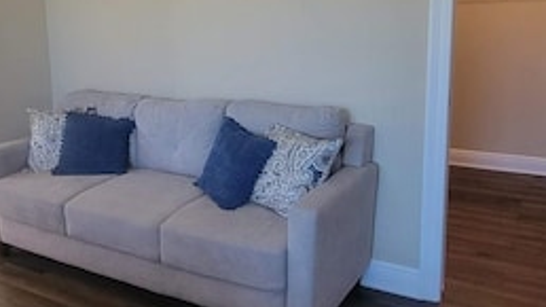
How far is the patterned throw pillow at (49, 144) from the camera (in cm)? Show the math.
Endpoints: (47, 110), (45, 172)
Real size: about 32.7 cm
Apparent size = sqrt((47 - 45)^2 + (172 - 110)^2) = 62 px
Focal length: about 590 px
Distance from the camera = focal length * real size / apparent size = 590 * 32.7 / 62 = 311.2 cm
